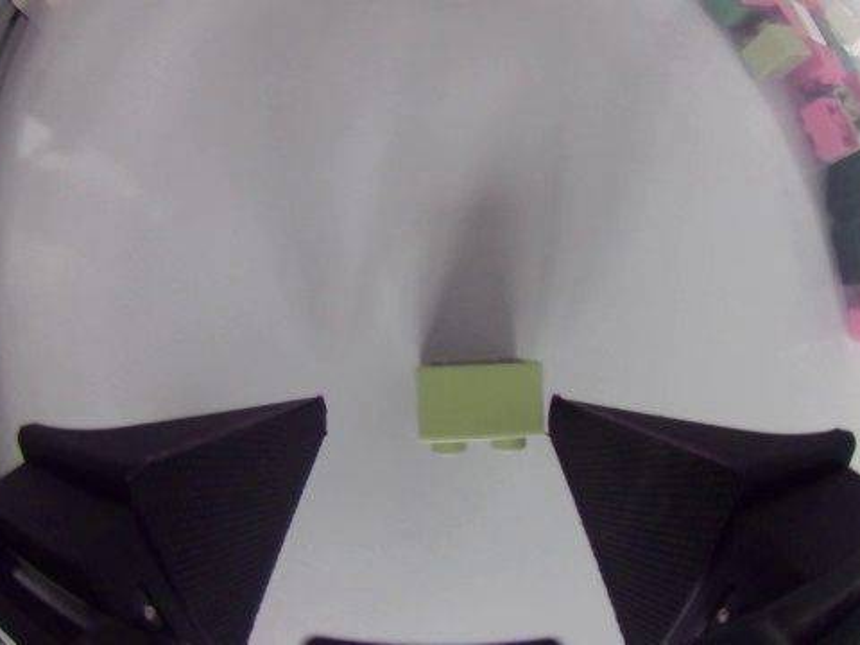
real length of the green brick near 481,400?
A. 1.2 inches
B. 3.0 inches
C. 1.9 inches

A

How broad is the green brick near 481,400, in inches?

0.7 inches

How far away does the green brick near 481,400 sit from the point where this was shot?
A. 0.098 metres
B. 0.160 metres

A

